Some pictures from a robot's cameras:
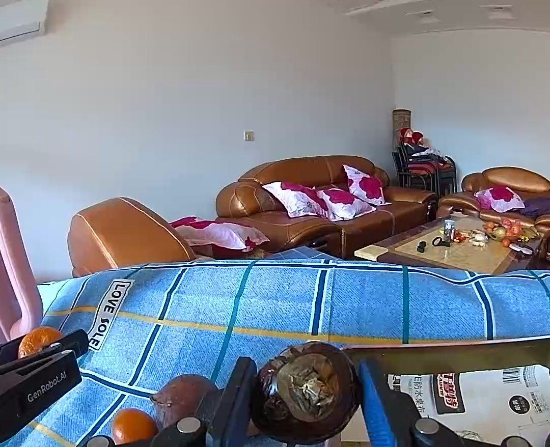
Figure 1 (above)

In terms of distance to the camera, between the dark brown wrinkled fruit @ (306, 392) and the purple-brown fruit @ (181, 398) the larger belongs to the purple-brown fruit.
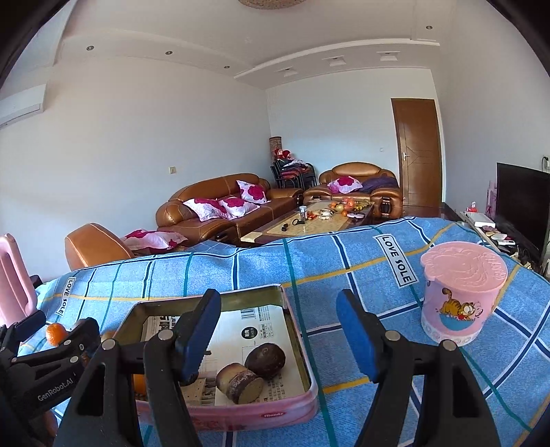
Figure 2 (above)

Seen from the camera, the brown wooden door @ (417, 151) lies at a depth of 3.1 m.
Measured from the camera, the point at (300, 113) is 3.8 m away.
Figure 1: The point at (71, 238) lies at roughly 1.4 m from the camera.
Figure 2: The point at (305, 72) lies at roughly 3.2 m from the camera.
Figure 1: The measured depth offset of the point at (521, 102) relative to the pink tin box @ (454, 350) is 2.6 m.
